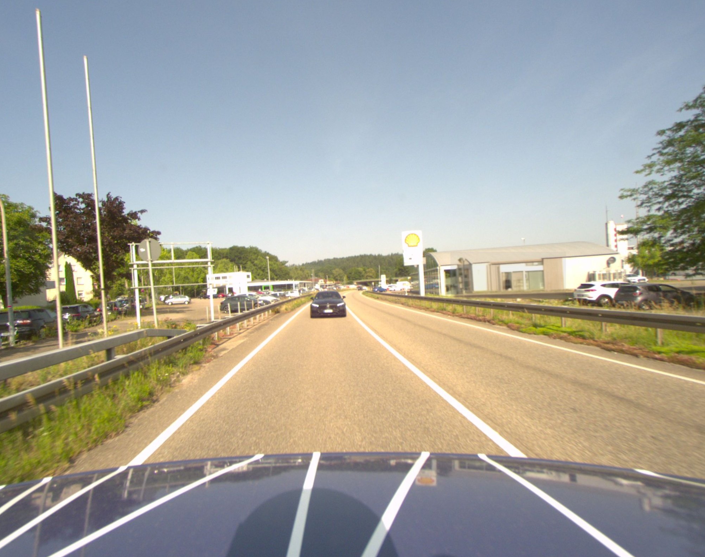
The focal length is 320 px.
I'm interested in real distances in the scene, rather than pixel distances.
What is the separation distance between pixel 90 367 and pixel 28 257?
38722 mm

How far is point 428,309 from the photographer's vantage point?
21317 mm

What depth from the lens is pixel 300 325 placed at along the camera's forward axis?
14.5 m

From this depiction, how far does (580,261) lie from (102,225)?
51.3 metres

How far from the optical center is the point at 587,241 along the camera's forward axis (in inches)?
1921

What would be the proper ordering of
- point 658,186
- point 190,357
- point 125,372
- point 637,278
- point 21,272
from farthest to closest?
point 637,278, point 21,272, point 658,186, point 190,357, point 125,372

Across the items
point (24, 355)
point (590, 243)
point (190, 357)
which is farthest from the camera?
point (590, 243)

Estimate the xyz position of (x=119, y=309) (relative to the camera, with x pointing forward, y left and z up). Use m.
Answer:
(25.10, 19.85, -2.65)

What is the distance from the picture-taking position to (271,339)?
10.7 meters

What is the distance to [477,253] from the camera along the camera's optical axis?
153ft

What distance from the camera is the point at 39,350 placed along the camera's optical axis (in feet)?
32.5

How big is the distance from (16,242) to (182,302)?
902 inches

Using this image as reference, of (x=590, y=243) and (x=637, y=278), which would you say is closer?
(x=637, y=278)

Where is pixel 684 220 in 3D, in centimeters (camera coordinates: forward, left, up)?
(2205, -1974, 343)

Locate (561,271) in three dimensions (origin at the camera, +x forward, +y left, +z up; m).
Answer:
(43.18, -25.37, 0.74)

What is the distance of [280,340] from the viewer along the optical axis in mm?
10461

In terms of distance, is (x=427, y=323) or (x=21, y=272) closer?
(x=427, y=323)

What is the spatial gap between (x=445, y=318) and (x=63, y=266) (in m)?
75.9

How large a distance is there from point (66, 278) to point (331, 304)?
70053 millimetres

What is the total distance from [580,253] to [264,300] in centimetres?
3973

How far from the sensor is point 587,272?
141ft

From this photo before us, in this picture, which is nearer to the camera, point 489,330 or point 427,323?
point 489,330

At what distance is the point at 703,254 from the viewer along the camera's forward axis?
21.1 meters
